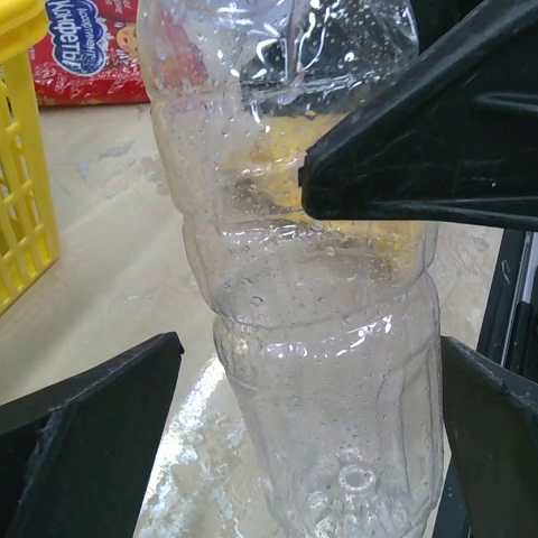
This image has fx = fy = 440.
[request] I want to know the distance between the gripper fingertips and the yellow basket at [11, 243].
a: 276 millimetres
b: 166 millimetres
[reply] a: 276 millimetres
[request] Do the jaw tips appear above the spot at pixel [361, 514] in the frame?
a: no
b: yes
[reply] b: yes
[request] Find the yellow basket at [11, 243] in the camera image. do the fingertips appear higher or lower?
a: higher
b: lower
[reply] b: lower
